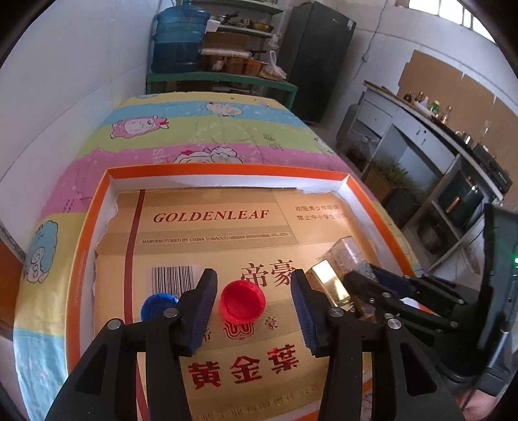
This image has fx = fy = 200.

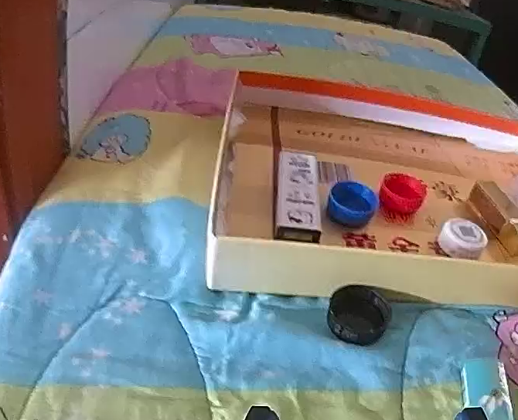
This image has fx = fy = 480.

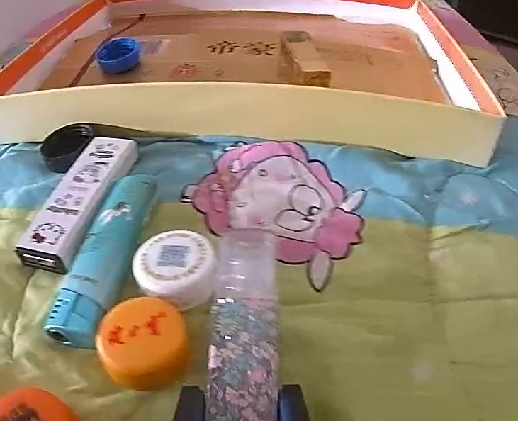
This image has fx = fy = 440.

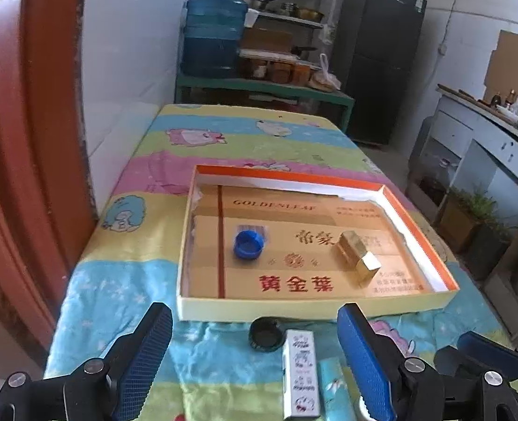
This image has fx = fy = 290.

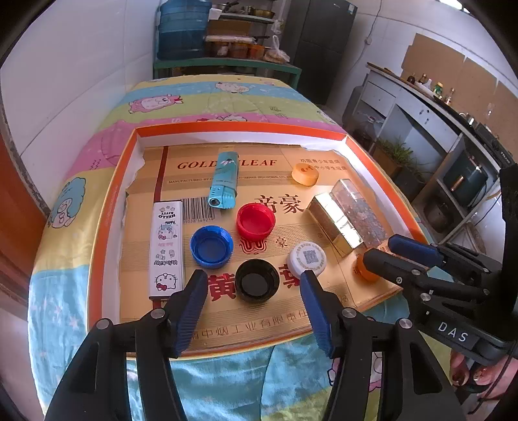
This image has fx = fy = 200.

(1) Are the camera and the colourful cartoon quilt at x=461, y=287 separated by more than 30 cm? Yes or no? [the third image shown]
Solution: No
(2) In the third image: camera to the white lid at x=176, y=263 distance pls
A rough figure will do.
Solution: About 15 cm.
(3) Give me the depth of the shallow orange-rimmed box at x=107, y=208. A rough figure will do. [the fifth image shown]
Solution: 12 cm or so.
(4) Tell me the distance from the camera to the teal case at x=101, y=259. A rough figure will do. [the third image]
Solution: Approximately 15 cm.
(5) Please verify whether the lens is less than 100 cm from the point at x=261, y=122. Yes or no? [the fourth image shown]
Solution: Yes
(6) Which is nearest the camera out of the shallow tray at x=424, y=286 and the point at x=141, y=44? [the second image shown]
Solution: The shallow tray at x=424, y=286, by the look of it.
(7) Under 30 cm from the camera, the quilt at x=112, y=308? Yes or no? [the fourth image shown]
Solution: Yes
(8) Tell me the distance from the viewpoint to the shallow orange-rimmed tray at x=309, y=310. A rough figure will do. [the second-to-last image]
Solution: That's 23 cm.
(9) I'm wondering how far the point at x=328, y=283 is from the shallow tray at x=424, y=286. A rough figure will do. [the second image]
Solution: I get 5 cm.
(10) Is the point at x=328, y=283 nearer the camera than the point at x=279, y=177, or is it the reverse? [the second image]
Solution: That would be the point at x=328, y=283.
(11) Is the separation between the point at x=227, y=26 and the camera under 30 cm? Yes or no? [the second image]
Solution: No
